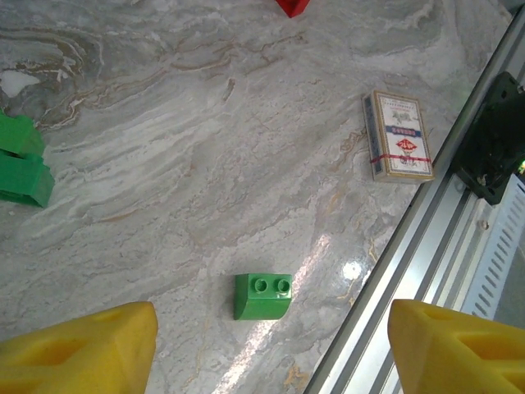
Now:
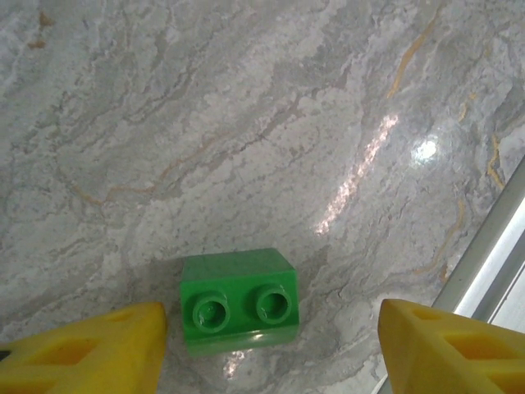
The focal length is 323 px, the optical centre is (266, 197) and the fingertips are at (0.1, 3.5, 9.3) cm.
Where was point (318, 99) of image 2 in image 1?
[297, 212]
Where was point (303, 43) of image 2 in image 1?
[292, 188]
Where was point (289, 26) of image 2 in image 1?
[287, 181]
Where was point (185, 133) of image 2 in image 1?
[241, 219]
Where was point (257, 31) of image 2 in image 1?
[274, 181]
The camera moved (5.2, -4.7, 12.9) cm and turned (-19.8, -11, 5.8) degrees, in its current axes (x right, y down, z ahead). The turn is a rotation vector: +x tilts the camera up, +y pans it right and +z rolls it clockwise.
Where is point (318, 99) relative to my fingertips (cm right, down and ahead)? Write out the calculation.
In image 1: (297, 212)
Lens distortion: too large to triangulate
Estimated depth ≈ 11.6 cm
Right of the camera = (x - centre x) × depth / focal length = (318 - 266) × 11.6 / 323 = 1.9 cm
Down from the camera = (y - centre y) × depth / focal length = (99 - 197) × 11.6 / 323 = -3.5 cm
From the fingertips = (right, down, depth) - fingertips = (1.9, -3.5, 11.6) - (0.1, 3.5, 9.3) = (1.8, -7.0, 2.3) cm
Would the fingertips close on that exact spot? no
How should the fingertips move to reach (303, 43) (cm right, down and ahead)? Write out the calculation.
In image 1: (292, 188)
Lens distortion: small
With the camera's turn undone = (292, 188) rotated by (19.8, 11, -5.8) degrees = (354, 61)
Parallax in x = 354 - 303 = 51 px
Pixels from centre = 354 - 266 = 88 px
Depth = (focal length × move right - pixels from centre × move ahead) / parallax = (323 × 5.2 - 88 × 12.9) / 51 = (1679.6 - 1135.2) / 51 = 544.4 / 51 = 10.7 cm
Right of the camera = (x - centre x) × depth / focal length = (303 - 266) × 10.7 / 323 = 1.2 cm
Down from the camera = (y - centre y) × depth / focal length = (43 - 197) × 10.7 / 323 = -5.1 cm
From the fingertips = (right, down, depth) - fingertips = (1.2, -5.1, 10.7) - (0.1, 3.5, 9.3) = (1.1, -8.6, 1.4) cm
Would the fingertips close on that exact spot? no
